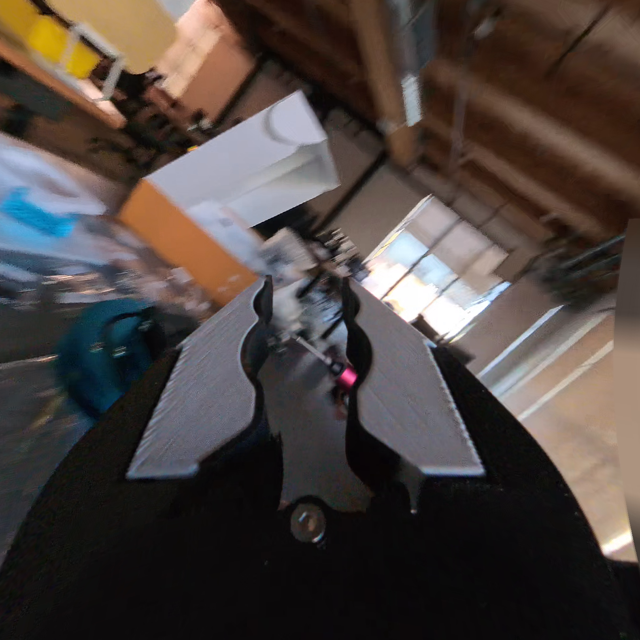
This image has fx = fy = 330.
Query: Looking at this photo, would you say pixel (143,207) is nearer to the camera than pixel (302,600)? True or false?
Result: False
Query: How far off is pixel (49,632) from whoever took this picture? Round it. Reply in plain English.
Result: I'd estimate 4 cm.
Query: Between pixel (455,68) and pixel (62,111), which is nearer the lens? Reply in plain English.
Result: Pixel (62,111) is in front.
Query: what is distance of pixel (522,156) to the camera
Round it. Reply in plain English.
Result: About 429 cm from the camera.
Query: distance camera pixel (177,302)
Round it. Reply in plain English.
Result: I'd say 47 cm.
